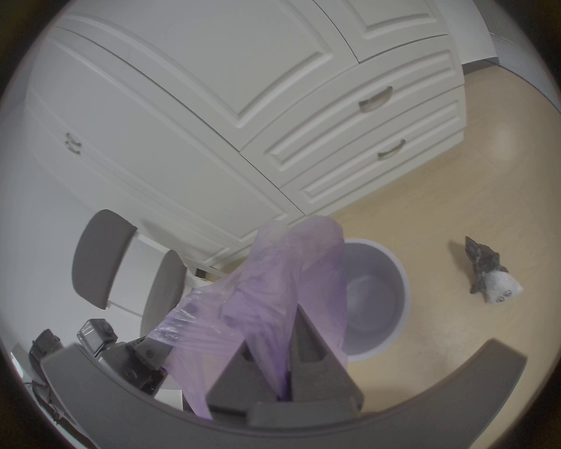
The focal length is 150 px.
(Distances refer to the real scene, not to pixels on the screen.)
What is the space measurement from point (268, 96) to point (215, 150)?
0.210 metres

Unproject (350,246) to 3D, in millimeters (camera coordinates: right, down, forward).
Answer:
(146, 44, 296)

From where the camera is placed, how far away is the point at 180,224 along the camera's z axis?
0.633 m

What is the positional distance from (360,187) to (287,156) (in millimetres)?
316

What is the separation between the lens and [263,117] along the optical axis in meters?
0.338

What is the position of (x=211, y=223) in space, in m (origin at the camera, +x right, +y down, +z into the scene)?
(-0.305, -0.007, 0.642)

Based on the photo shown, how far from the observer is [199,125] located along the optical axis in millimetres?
333

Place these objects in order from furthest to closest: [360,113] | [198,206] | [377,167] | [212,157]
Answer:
[198,206]
[377,167]
[212,157]
[360,113]

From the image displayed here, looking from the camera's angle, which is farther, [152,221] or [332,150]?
[152,221]

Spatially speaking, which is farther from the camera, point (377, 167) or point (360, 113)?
point (377, 167)

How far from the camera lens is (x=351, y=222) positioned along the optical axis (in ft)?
1.862

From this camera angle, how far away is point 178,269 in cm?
30.0

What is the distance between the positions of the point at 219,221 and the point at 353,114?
2.044 ft

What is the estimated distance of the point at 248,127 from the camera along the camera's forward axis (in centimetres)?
35.5

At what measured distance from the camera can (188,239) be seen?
2.399 ft

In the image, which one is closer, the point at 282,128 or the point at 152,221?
the point at 282,128

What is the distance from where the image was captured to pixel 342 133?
37.3 centimetres

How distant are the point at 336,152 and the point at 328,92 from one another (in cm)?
17.4

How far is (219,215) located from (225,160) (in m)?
0.255

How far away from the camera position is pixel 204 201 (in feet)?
1.780

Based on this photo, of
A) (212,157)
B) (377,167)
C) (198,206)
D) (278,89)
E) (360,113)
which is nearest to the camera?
(278,89)

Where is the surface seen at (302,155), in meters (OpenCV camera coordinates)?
(0.066, -0.207, 0.428)

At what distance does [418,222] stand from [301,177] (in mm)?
420
